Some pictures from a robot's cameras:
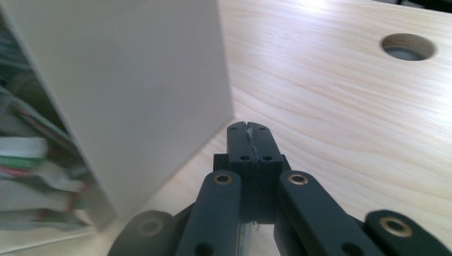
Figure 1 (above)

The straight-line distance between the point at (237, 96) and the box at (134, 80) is 12.6 cm.
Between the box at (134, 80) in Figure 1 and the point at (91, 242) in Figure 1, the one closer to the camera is the box at (134, 80) in Figure 1.
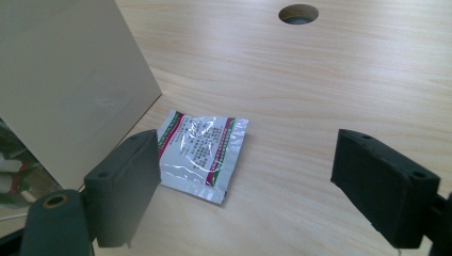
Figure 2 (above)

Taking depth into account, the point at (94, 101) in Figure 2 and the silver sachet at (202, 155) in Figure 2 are 9.5 cm apart.
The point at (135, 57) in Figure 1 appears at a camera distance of 11.5 cm.
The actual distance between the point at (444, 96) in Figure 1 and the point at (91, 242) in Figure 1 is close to 30.4 cm.
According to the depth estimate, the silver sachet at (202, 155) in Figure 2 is 18.6 cm from the camera.
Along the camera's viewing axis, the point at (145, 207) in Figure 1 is 17.4 cm out.
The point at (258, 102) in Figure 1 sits 22.2 cm from the camera.
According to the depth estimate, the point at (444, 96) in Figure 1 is 19.6 cm from the camera.
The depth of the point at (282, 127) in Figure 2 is 19.8 cm.
